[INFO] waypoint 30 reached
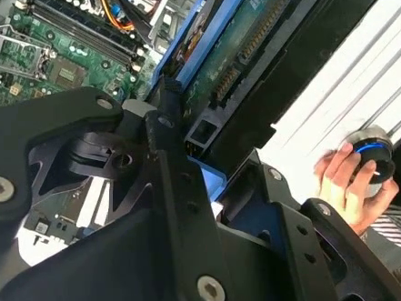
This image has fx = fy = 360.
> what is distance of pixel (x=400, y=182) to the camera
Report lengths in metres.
Roughly 0.823 meters from the viewpoint.
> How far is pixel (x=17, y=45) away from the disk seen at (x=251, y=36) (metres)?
About 0.411 meters apart.
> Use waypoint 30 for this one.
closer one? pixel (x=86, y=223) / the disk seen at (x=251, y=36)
The disk seen at (x=251, y=36) is in front.
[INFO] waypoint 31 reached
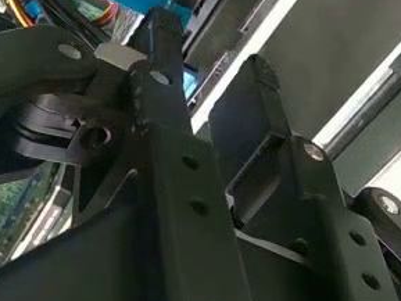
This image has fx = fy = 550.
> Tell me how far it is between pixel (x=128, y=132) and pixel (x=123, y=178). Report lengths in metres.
My estimate is 0.011 meters.
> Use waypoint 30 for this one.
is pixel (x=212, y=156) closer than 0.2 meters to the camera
yes
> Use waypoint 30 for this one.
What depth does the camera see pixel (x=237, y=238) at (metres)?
0.095 meters or so.
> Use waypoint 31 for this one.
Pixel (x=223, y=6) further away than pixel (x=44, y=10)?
no
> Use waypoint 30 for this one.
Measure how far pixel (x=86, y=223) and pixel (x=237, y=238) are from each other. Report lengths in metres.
It's about 0.403 meters.
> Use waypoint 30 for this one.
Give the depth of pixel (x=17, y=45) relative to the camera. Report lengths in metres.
0.430 meters or so.
